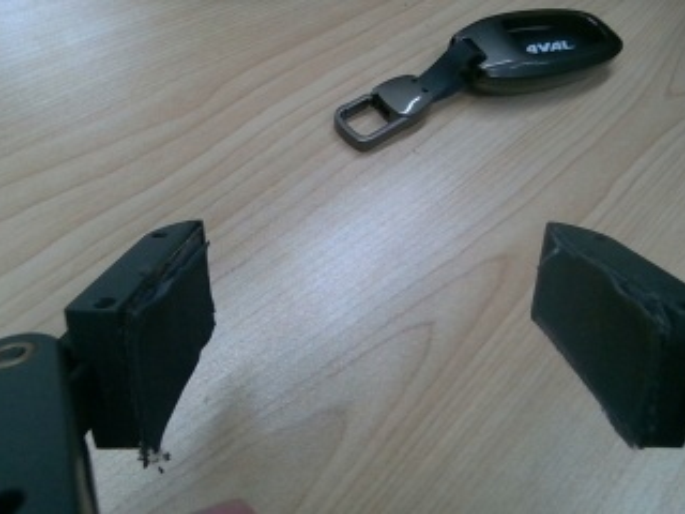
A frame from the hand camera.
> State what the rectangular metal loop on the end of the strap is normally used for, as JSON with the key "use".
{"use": "attaching to a key ring or clip"}
> what depth is the key fob at <534, 43> at
20.3 cm
> Camera-to-spot at pixel <671, 337> range?
6.8 cm
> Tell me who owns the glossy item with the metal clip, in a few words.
Can't tell from the photo.
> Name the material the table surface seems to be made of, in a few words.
Wood or wood-look laminate.
